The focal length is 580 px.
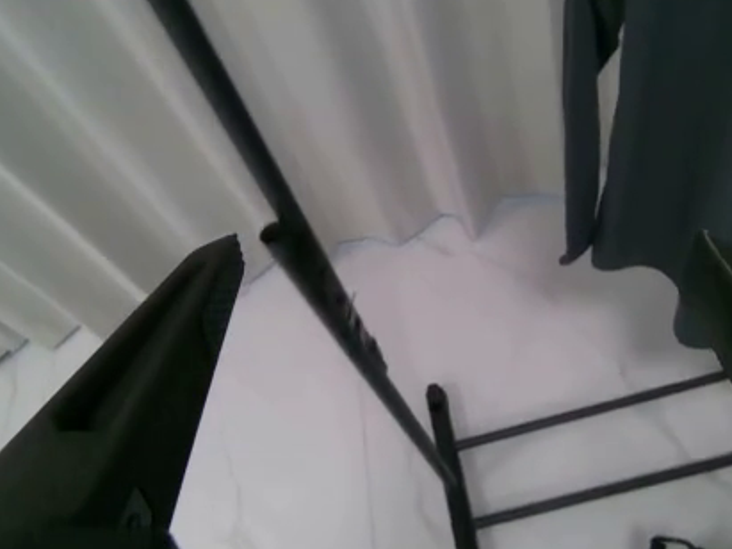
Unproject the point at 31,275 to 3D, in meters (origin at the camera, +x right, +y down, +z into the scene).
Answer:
(-0.736, 0.002, 1.341)

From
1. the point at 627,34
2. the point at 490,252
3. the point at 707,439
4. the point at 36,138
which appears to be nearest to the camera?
the point at 627,34

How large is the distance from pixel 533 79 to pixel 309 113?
0.45 metres

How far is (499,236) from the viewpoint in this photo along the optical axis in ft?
4.37

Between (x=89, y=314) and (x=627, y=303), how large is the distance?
1.25 m

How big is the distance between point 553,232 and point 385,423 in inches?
22.31

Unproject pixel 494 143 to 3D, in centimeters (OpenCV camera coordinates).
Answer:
(28.1, -28.5, 123.9)

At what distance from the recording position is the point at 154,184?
1.22 metres

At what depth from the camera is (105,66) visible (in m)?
1.02

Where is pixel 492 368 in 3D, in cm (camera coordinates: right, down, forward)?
(25.9, 19.0, 116.3)

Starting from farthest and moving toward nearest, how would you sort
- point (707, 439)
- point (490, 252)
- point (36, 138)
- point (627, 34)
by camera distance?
point (490, 252)
point (36, 138)
point (707, 439)
point (627, 34)

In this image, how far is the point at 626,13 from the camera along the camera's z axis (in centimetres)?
51.1

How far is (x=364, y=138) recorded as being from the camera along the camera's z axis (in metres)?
1.18

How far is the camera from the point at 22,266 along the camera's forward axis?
1.32m

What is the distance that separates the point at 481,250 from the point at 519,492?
1.791 feet

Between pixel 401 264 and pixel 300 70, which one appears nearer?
pixel 300 70

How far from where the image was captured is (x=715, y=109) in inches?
19.58

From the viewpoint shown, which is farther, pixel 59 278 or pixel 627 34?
pixel 59 278

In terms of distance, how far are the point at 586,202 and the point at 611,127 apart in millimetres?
123

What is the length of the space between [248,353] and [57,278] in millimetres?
462

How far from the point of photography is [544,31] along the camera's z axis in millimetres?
1022

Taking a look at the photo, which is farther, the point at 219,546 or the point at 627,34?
the point at 219,546

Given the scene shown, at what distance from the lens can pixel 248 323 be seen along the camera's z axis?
1415 millimetres
